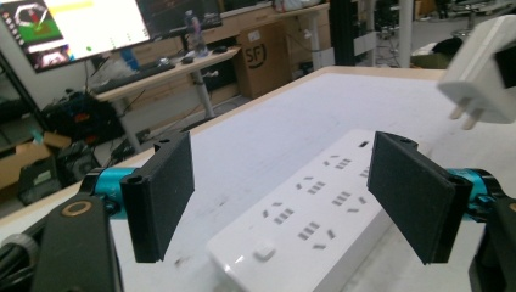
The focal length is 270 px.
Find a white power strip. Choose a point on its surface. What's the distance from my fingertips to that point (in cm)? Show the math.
Where the fingertips would meet: at (280, 163), depth: about 11.4 cm
White power strip: at (296, 246), depth: about 18.3 cm
Forward = object depth - fingertip depth = 18.3 - 11.4 = 6.9 cm
Right of the fingertips: about 1.7 cm
Down from the fingertips: about 6.2 cm
Total distance = sqrt(forward^2 + right^2 + down^2) = sqrt(6.9^2 + 1.7^2 + 6.2^2) = 9.4 cm
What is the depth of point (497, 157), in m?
0.26
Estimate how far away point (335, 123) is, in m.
0.39
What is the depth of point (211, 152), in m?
0.40
